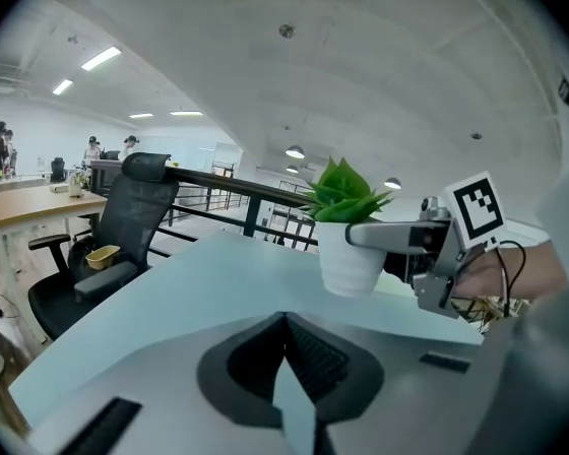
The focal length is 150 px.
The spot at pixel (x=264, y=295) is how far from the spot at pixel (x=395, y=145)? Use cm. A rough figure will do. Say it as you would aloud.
Five hundred thirty-one centimetres
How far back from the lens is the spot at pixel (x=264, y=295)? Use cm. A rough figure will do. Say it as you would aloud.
Thirty-four centimetres
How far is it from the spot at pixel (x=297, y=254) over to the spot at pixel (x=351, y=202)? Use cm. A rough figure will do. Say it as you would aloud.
Fifty-three centimetres
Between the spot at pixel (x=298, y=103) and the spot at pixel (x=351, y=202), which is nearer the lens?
The spot at pixel (x=351, y=202)
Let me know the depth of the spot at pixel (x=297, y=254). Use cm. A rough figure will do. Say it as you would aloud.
Sixty-eight centimetres
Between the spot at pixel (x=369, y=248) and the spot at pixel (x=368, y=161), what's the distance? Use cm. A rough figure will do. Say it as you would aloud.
Six hundred forty-three centimetres
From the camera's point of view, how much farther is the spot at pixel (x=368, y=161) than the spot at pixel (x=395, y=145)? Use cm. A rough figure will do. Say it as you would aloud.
One hundred fifty-five centimetres
